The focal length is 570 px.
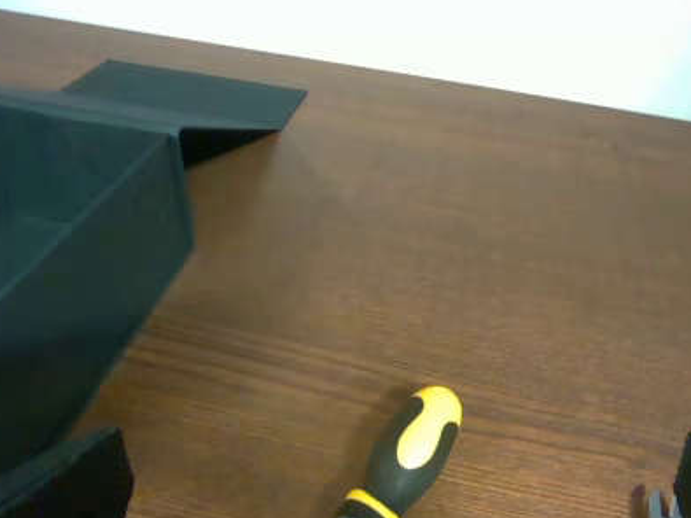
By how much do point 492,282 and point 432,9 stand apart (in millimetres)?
324

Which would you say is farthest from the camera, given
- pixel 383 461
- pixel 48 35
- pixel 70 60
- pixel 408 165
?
pixel 48 35

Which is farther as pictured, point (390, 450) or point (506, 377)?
point (506, 377)

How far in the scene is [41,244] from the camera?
0.366 meters

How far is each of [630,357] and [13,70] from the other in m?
0.580

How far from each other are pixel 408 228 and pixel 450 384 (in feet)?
0.438

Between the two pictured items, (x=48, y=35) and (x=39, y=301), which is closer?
(x=39, y=301)

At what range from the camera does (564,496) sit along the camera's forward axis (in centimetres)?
24.9

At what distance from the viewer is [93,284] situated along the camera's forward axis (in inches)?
10.69

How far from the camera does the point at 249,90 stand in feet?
1.801

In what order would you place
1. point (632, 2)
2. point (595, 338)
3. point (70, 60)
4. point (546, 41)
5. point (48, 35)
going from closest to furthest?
1. point (595, 338)
2. point (632, 2)
3. point (546, 41)
4. point (70, 60)
5. point (48, 35)

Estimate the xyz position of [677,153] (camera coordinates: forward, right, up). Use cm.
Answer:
(49.7, 31.0, 9.9)

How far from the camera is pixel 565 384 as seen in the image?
11.64 inches

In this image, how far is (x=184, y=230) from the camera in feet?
1.134

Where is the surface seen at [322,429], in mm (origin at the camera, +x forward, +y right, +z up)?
(274, -10, -81)

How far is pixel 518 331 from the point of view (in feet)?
1.062

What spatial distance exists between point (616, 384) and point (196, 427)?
0.217 m

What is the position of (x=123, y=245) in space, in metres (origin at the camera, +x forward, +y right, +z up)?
(0.286, -0.106, 0.006)

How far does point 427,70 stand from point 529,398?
15.93 inches

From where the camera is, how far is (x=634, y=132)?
526mm

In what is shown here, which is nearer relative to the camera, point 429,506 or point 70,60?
point 429,506

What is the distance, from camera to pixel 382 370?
0.301m

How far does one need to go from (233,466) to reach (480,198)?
26.7 cm
